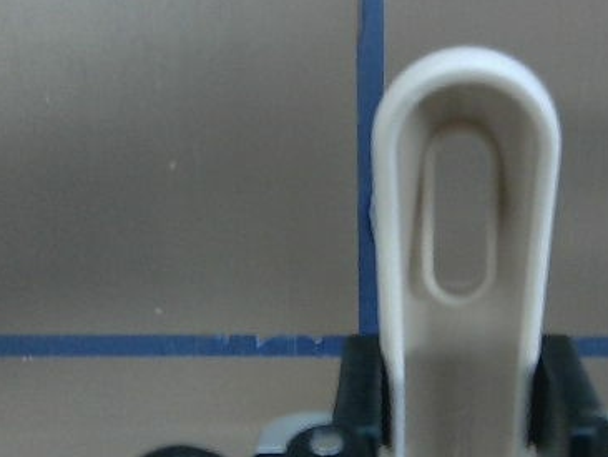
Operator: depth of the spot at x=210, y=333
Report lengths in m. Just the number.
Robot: 0.319
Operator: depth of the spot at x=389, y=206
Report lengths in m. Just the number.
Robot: 0.137
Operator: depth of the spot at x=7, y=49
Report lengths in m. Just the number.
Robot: 0.297
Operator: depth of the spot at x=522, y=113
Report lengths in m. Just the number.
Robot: 0.140
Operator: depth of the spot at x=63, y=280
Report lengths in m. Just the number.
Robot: 0.320
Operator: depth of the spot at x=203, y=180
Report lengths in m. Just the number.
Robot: 0.302
